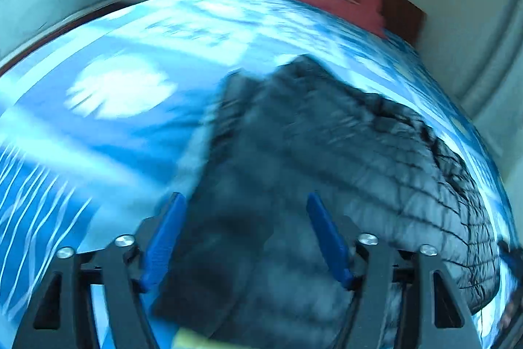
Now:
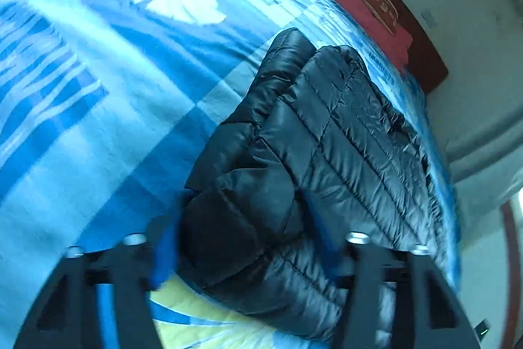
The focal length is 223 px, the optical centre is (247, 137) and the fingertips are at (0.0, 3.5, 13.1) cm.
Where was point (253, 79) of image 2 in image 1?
[207, 145]
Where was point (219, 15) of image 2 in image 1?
[169, 88]
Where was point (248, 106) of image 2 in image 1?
[206, 178]
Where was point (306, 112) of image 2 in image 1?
[253, 168]
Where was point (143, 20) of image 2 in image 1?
[104, 127]
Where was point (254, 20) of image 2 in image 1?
[204, 73]
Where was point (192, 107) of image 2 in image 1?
[165, 192]
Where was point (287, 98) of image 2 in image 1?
[231, 162]
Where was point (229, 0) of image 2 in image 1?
[175, 64]
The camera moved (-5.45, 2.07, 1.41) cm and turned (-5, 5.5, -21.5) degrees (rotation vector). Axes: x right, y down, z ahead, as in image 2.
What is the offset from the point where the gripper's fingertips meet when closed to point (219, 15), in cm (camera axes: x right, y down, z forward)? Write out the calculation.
Match in image 1: (169, 88)
Lens distortion: noticeable, but triangulation still works here
With the camera's turn undone = (169, 88) rotated by (5, -5.5, 21.5) degrees = (171, 34)
Parallax in x = 171 - 219 = -48 px
Pixels from centre = 171 - 247 = -76 px
Depth = (focal length * move right - pixels from centre * move ahead) / parallax = (223 * (-5.45) - (-76) * 1.41) / (-48) = (-1215.35 - (-107.16)) / (-48) = -1108.19 / (-48) = 23.1 cm
Right of the camera ≈ -3.2 cm
Down from the camera ≈ -14.2 cm
Offset = (right, down, depth) - fingertips = (-3.2, -14.2, 23.1) - (0.0, 3.5, 13.1) = (-3.2, -17.7, 10.0) cm
Between the fingers? no
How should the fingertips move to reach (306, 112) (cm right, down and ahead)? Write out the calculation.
Match in image 1: (253, 168)
Lens distortion: small
With the camera's turn undone = (253, 168) rotated by (5, -5.5, 21.5) degrees = (224, 145)
Parallax in x = 224 - 306 = -82 px
Pixels from centre = 224 - 247 = -23 px
Depth = (focal length * move right - pixels from centre * move ahead) / parallax = (223 * (-5.45) - (-23) * 1.41) / (-82) = (-1215.35 - (-32.43)) / (-82) = -1182.92 / (-82) = 14.4 cm
Right of the camera ≈ 4.0 cm
Down from the camera ≈ -1.7 cm
Offset = (right, down, depth) - fingertips = (4.0, -1.7, 14.4) - (0.0, 3.5, 13.1) = (4.0, -5.2, 1.3) cm
Between the fingers? no
